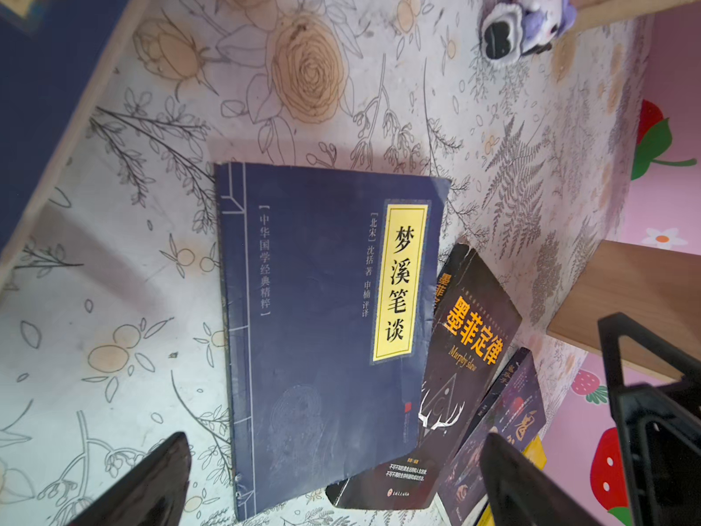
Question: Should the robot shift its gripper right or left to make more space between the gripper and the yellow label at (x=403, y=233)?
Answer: Left.

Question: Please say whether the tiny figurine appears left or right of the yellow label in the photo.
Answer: Right.

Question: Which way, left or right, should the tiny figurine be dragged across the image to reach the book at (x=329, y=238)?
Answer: Left.

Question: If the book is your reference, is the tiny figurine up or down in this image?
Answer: Up.

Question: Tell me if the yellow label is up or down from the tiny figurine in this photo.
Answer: Down.

